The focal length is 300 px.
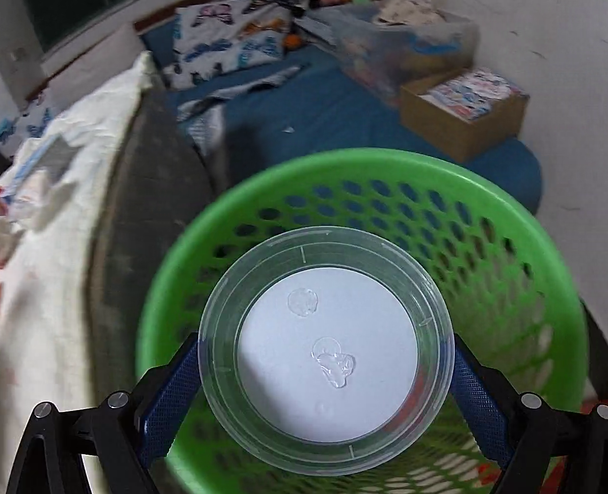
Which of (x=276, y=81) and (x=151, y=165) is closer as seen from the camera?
(x=151, y=165)

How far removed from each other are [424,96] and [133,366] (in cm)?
75.9

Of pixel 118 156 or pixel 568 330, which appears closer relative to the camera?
pixel 568 330

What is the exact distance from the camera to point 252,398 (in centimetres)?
10.8

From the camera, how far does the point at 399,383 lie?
10.7 centimetres

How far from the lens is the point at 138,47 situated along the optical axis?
1112 millimetres

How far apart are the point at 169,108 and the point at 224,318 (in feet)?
1.713

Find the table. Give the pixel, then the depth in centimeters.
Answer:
(91, 143), 30.0 centimeters

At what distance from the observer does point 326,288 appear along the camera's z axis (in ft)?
0.416

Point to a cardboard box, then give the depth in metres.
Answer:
[468,108], 0.555 metres

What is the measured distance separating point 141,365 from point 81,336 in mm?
41

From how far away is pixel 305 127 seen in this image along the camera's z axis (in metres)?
0.747

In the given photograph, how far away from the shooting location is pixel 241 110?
0.888 meters

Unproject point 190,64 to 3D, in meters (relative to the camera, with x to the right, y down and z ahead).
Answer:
(-0.561, -0.879, 1.200)

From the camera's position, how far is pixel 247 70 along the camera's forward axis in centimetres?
115.7

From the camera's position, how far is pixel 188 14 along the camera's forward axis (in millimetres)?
1091

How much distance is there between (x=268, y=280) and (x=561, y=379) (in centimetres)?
16.5

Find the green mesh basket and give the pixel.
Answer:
[542, 251]

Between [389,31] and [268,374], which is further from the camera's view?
[389,31]

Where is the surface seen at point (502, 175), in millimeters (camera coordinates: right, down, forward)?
(431, -161, 545)

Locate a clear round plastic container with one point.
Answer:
(326, 354)
